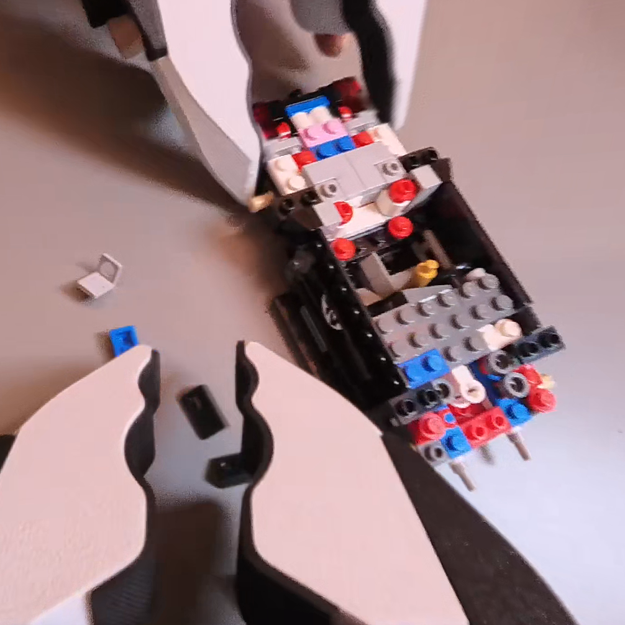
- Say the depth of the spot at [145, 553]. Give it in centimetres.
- 6.4 cm
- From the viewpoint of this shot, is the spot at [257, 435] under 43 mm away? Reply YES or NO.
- NO
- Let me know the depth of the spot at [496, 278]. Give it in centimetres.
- 17.9 cm
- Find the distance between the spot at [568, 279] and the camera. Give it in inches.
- 8.8 in
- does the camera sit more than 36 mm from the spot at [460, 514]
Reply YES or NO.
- YES
